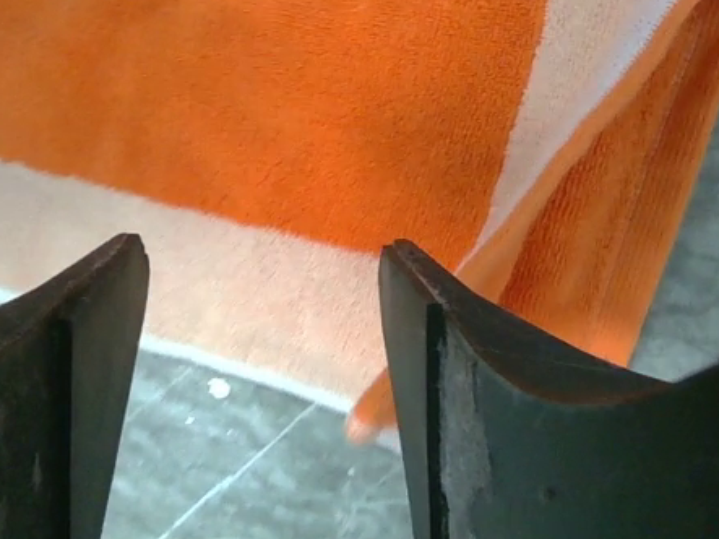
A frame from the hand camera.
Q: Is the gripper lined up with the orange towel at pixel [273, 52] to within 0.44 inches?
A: No.
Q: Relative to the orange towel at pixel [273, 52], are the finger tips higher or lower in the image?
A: Lower.
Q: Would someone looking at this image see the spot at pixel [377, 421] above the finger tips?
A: No.
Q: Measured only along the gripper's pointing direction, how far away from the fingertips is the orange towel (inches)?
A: Approximately 3.7 inches.
